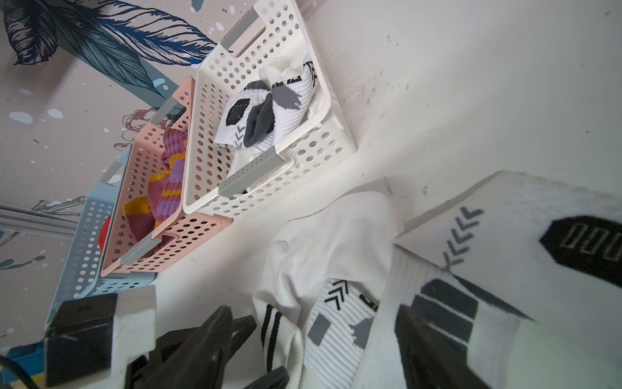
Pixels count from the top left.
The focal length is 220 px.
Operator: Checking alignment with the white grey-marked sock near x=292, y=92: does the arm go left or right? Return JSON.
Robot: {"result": "left"}
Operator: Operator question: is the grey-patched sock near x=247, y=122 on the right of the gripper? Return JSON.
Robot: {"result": false}
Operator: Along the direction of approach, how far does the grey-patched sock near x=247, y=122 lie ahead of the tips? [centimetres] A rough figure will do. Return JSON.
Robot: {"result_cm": 24}
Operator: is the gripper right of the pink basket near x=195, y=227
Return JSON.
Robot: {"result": true}
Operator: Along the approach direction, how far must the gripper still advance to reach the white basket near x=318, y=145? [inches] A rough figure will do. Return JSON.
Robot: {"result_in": 6}
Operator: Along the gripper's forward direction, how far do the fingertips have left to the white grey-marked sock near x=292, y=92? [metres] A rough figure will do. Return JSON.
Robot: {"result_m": 0.21}
